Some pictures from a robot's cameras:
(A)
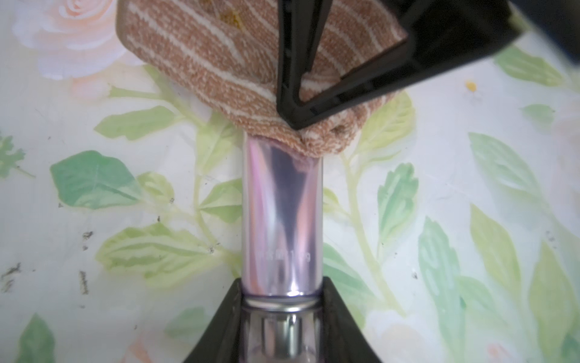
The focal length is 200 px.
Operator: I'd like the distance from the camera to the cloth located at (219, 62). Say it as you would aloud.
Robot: Ten centimetres
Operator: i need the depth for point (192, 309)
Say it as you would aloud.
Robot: Ten centimetres
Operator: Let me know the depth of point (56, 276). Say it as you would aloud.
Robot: Ten centimetres
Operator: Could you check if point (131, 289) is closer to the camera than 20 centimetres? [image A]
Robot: Yes
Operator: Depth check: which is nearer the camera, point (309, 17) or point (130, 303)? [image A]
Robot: Point (309, 17)
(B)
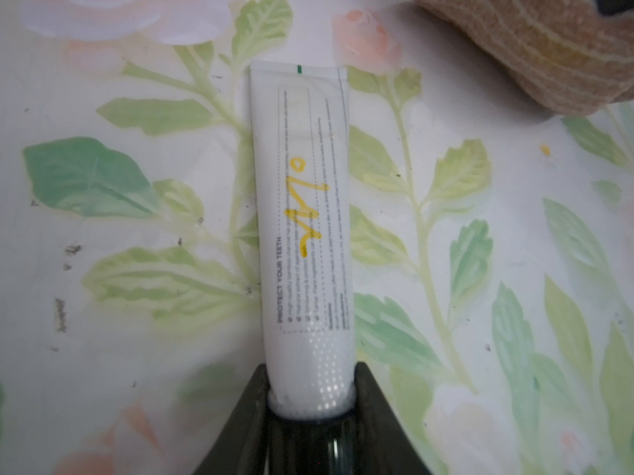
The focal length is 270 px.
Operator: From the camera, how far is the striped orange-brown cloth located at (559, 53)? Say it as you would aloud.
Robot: Twelve centimetres
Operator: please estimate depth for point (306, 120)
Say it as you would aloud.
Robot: Twelve centimetres
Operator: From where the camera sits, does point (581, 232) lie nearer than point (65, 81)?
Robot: No
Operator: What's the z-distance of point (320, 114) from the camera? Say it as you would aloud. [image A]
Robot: Nine centimetres
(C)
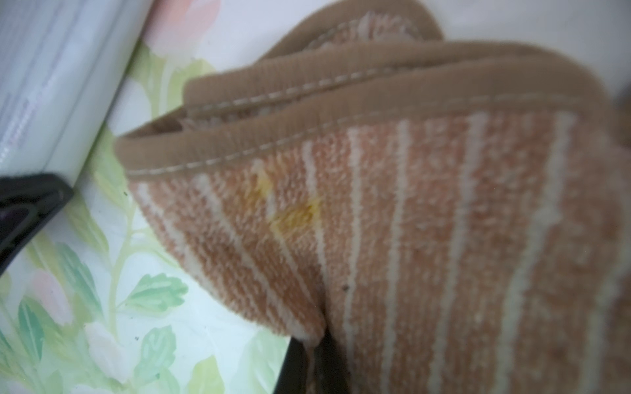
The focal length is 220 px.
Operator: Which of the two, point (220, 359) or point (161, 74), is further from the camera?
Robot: Point (220, 359)
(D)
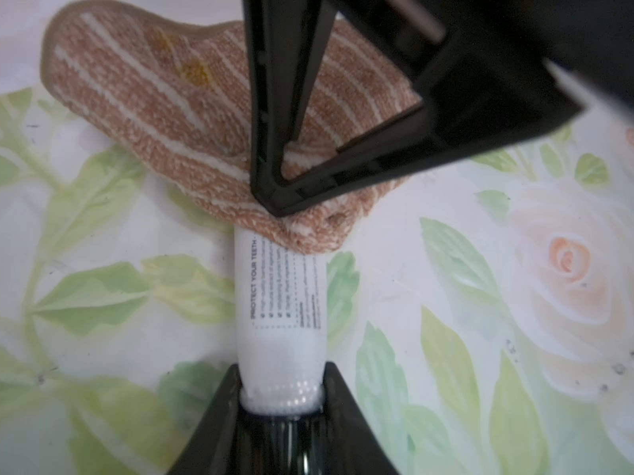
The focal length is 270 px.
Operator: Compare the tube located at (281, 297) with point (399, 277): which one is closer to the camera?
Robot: The tube located at (281, 297)
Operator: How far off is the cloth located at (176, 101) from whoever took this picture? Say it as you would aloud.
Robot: Nine centimetres
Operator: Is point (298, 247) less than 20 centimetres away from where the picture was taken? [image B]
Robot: Yes
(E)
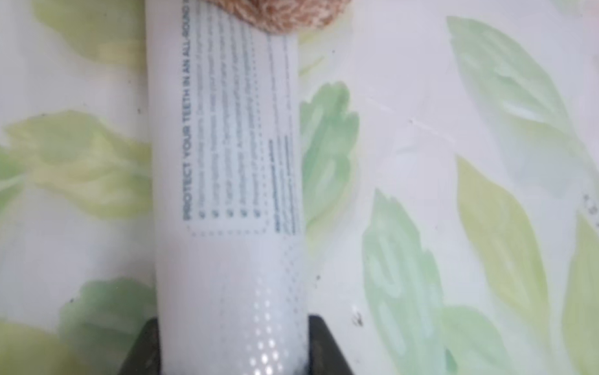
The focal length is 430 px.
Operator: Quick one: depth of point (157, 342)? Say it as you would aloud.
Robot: Nine centimetres
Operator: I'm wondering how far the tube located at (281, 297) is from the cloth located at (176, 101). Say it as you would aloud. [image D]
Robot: Eight centimetres
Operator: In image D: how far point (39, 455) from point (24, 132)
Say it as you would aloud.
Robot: Eleven centimetres
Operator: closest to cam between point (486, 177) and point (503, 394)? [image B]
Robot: Point (503, 394)
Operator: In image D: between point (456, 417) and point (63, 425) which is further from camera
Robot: Point (456, 417)
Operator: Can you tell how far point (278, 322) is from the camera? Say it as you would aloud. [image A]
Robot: Seven centimetres
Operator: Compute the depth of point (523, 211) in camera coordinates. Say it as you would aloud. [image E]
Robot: Fourteen centimetres
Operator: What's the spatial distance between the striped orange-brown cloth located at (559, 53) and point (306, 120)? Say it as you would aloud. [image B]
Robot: Twelve centimetres
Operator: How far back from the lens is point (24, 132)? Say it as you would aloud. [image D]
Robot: Ten centimetres
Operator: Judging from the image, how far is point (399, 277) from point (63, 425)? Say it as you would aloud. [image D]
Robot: Thirteen centimetres
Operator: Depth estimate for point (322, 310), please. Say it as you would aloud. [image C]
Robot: Eight centimetres
